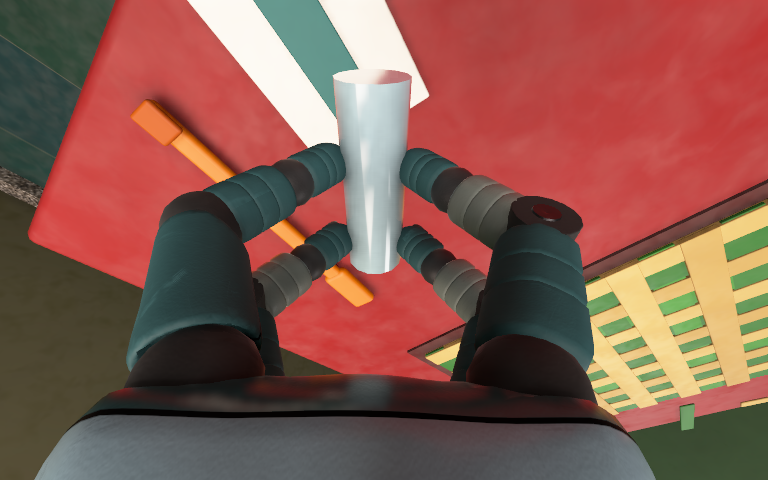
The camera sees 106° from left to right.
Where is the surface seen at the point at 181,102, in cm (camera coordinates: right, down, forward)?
(-16.1, -11.0, 23.1)

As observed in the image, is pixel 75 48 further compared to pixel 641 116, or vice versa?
pixel 75 48

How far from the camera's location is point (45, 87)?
884 mm

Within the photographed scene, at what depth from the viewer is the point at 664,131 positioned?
0.841 feet

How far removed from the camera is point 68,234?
1.029ft

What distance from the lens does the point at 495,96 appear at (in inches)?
9.21

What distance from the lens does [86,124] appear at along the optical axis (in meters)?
0.240

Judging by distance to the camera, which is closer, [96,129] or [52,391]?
[96,129]

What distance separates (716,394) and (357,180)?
1012mm

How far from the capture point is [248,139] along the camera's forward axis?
25.1 cm

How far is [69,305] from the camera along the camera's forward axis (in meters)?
1.023

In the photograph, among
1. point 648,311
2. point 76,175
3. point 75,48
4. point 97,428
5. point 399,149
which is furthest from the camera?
point 75,48

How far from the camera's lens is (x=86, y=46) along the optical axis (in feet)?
2.691

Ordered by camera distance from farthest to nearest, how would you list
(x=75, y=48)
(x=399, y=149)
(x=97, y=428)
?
(x=75, y=48) > (x=399, y=149) > (x=97, y=428)

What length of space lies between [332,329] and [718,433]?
2.894m

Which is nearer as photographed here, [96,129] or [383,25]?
[383,25]

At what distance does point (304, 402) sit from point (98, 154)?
13.51 inches

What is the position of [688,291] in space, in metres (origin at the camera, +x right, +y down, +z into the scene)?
(0.406, 0.069, 0.386)

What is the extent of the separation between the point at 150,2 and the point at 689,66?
0.391 meters

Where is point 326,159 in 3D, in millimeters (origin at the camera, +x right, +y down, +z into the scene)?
(-20, -28, 100)

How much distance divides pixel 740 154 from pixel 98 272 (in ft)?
5.595

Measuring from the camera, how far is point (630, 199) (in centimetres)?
30.3

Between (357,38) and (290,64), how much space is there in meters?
0.052
